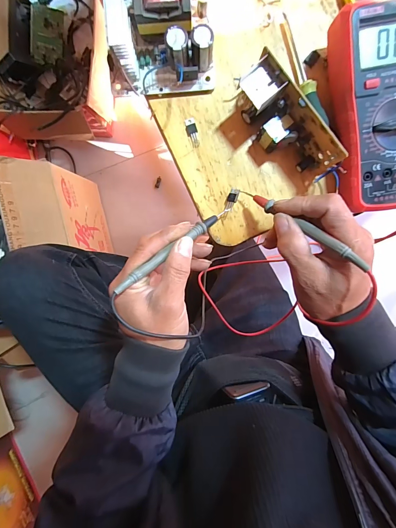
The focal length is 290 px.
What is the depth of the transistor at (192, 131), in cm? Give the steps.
Endpoints: (188, 118), (196, 147)
True size ≈ 3.2 cm
Apparent size = √((196 − 188)² + (147 − 118)²) = 30 px
Depth = focal length × true size ÷ apparent size = 290 × 3.2 ÷ 30 = 30.9 cm
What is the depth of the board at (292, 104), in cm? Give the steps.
Endpoints: (245, 74), (321, 172)
True size ≈ 11.9 cm
Apparent size = √((321 − 245)² + (172 − 74)²) = 124 px
Depth = focal length × true size ÷ apparent size = 290 × 11.9 ÷ 124 = 27.8 cm
